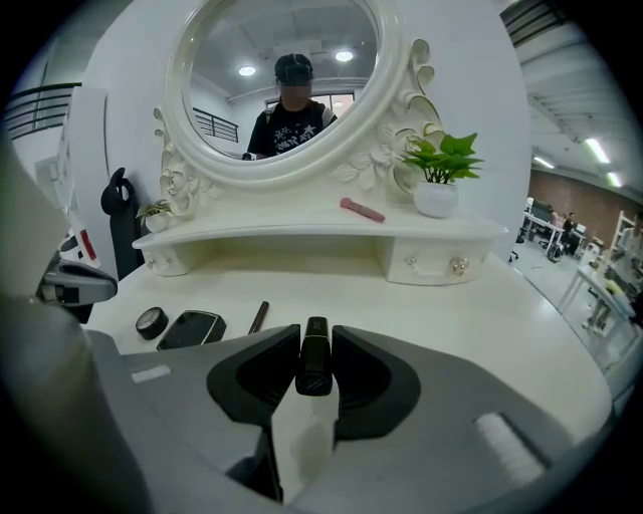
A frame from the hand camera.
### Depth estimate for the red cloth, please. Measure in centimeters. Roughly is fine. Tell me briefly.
I don't see a red cloth.

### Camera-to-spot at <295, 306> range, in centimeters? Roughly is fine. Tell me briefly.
Depth: 18 cm.

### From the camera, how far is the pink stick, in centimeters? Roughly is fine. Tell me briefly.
That's 19 cm.

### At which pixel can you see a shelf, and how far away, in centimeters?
<300, 232>, 18 cm

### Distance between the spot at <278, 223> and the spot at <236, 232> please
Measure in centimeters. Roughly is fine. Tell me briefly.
6 cm or so.

